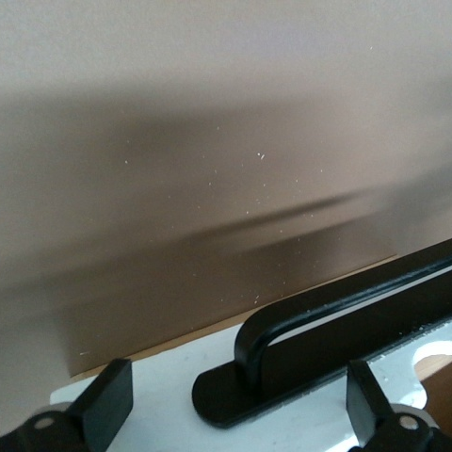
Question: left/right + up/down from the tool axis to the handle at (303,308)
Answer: 2.8 cm right, then 2.8 cm up

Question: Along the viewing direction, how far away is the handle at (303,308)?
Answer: 16.1 cm

